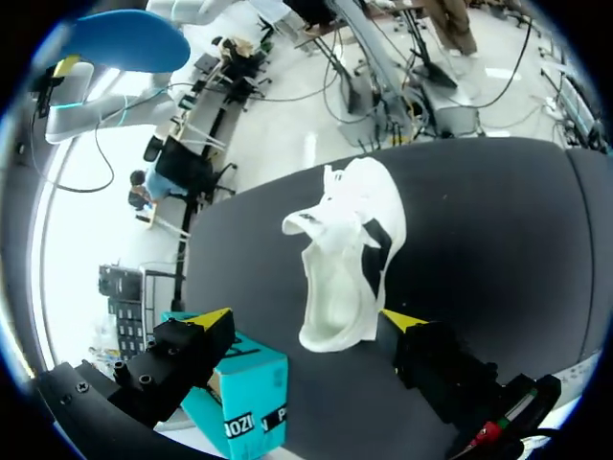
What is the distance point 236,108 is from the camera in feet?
9.589

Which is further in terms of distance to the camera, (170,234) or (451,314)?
(170,234)

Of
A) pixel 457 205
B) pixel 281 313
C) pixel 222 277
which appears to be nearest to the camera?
pixel 457 205

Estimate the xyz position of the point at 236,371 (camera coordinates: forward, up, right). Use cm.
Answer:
(26.1, -22.2, -11.5)

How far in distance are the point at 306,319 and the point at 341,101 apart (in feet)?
3.876

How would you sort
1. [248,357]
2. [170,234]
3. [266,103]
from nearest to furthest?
[248,357] < [266,103] < [170,234]

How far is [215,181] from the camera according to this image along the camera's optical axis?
2154 mm

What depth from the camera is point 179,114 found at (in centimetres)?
238.7

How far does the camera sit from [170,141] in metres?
1.503

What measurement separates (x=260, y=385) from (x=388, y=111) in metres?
1.308

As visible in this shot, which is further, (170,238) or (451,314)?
(170,238)

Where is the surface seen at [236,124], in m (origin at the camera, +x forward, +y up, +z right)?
(2.664, 1.721, -1.097)

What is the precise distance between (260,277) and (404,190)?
355 millimetres

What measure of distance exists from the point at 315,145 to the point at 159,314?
3078mm

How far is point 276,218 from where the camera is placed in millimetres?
463

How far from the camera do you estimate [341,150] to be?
4.450 ft

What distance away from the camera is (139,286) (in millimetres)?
1786

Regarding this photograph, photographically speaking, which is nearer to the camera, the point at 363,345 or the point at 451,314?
the point at 451,314

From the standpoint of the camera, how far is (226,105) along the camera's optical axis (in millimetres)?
3249

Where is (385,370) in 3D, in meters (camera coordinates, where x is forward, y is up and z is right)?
(0.245, -0.209, 0.122)

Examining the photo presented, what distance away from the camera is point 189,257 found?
75.9 cm

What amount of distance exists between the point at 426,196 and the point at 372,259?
141 mm

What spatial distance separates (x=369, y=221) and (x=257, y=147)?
7.122 feet
